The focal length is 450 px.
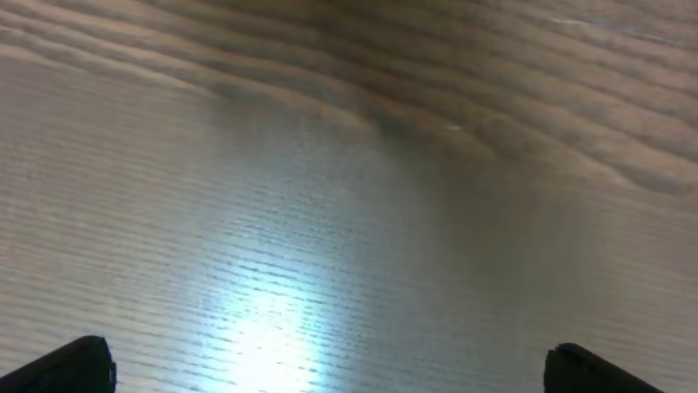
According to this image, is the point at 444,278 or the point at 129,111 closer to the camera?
the point at 129,111

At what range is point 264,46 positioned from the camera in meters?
0.21

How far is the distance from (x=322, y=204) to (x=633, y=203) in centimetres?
16.1

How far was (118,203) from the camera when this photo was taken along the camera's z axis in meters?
0.22

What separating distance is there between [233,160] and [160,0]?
80 millimetres

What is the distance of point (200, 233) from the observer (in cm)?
22.1

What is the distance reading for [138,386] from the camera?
0.23 meters

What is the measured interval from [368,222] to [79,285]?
14.9cm

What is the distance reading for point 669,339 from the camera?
250mm

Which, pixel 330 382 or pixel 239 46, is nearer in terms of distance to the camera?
pixel 239 46

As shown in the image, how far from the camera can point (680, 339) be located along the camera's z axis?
250mm

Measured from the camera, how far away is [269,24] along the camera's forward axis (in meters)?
0.21

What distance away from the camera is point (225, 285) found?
0.23 metres

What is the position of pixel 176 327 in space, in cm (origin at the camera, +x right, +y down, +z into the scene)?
(-8.9, 6.7, 22.7)

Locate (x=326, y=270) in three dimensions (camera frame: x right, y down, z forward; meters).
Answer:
(-0.012, 0.037, 0.229)

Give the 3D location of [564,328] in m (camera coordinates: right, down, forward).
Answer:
(0.115, 0.071, 0.244)

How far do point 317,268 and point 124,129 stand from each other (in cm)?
11.6

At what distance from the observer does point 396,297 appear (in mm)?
234

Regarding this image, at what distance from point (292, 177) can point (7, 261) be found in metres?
0.15

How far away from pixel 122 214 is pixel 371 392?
0.16 m
